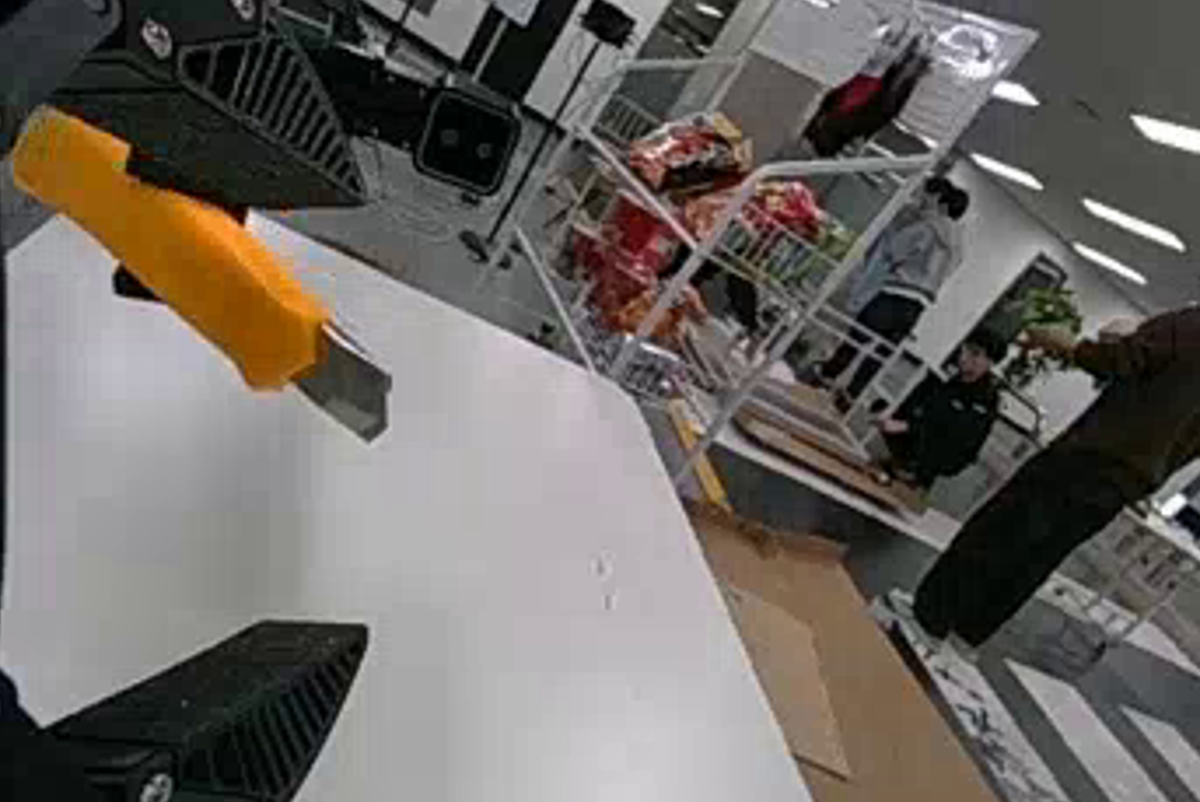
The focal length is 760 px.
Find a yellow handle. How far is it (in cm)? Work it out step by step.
Pixel: (190, 250)
Endpoints: (140, 280), (206, 203)
Span in pixels = sqrt((206 - 140)**2 + (280 - 203)**2) = 101 px
Physical span ~ 2.7 cm
Distance = focal length * physical span / span in pixels = 760 * 2.7 / 101 = 20.3 cm
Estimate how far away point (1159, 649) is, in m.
5.221
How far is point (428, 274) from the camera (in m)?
3.205
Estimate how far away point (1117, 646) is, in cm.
459.8
